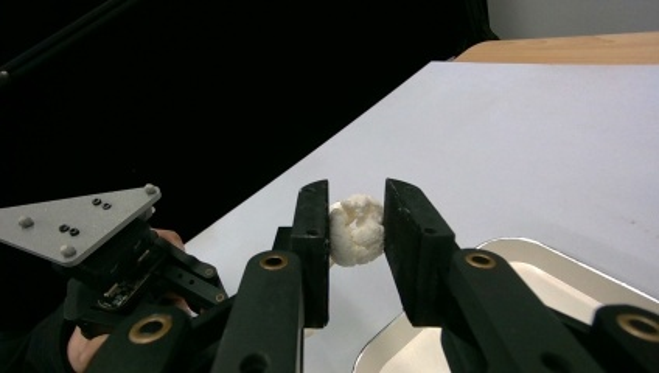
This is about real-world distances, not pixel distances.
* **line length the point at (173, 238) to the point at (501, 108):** 13.9 in
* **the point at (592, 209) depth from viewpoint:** 9.0 in
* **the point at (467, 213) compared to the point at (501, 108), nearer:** the point at (467, 213)
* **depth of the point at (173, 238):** 9.4 in
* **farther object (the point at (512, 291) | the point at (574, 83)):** the point at (574, 83)
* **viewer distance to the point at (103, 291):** 7.2 in
